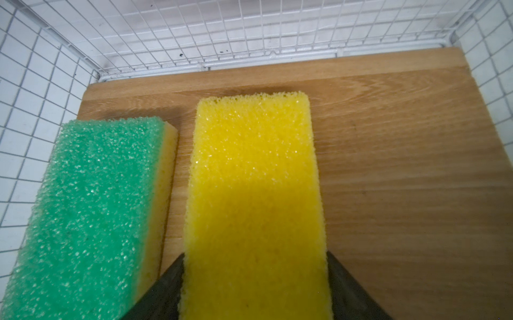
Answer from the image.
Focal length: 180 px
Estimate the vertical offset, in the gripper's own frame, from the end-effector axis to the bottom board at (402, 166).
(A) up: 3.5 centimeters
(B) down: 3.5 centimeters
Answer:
(A) up: 3.5 centimeters
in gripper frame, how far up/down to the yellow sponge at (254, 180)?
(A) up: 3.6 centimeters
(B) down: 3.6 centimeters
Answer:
(A) up: 3.6 centimeters
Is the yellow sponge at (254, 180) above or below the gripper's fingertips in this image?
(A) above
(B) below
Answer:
(A) above
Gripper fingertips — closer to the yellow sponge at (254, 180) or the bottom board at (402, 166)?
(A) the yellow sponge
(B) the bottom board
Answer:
(A) the yellow sponge
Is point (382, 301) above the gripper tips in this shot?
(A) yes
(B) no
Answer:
(B) no
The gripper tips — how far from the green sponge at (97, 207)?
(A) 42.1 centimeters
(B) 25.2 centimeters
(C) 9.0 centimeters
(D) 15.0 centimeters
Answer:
(C) 9.0 centimeters
